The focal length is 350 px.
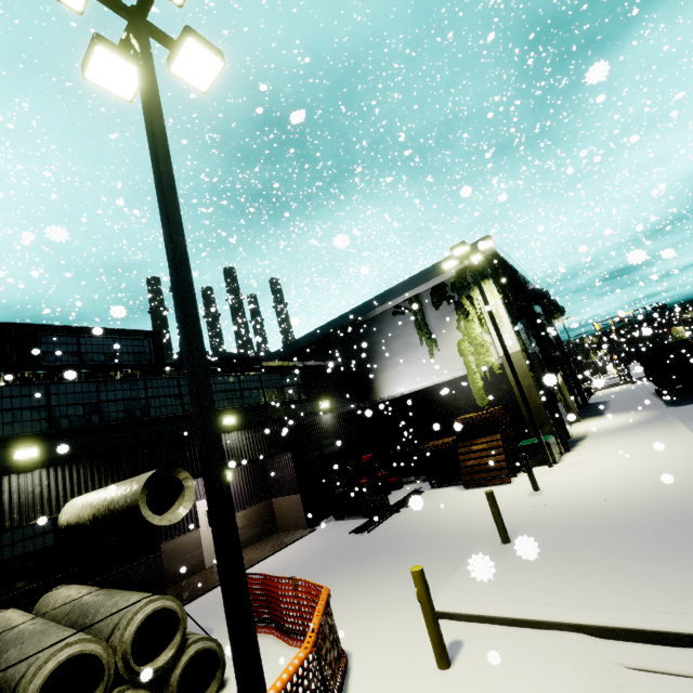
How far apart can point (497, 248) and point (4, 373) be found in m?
19.9

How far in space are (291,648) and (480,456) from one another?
10633mm

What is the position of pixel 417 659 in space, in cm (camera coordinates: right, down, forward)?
(109, 482, 533)

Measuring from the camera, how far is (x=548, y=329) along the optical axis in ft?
30.0

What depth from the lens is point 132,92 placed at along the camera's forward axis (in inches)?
227

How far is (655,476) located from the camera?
9.65 metres

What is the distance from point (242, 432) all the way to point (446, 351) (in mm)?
11356

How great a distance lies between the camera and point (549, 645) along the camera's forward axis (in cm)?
487

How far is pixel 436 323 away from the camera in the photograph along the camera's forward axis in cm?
1939

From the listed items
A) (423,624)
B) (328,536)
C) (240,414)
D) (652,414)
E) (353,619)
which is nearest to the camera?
(423,624)

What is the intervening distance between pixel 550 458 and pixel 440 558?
7.81 m

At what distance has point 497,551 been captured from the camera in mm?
7824

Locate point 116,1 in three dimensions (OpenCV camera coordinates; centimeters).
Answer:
(-312, -468, 470)

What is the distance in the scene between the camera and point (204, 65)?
223 inches

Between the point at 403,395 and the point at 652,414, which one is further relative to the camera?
the point at 403,395

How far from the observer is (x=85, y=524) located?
319 inches

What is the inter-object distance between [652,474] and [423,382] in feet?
35.8

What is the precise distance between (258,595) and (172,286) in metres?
7.03

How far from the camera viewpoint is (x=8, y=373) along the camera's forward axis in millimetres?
9602

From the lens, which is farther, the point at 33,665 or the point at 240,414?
the point at 240,414

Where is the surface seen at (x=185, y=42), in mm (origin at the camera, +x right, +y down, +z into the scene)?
(-2460, -4646, 5301)

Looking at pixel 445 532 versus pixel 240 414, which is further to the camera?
pixel 240 414

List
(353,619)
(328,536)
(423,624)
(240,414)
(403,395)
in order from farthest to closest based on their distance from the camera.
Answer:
(403,395), (240,414), (328,536), (353,619), (423,624)
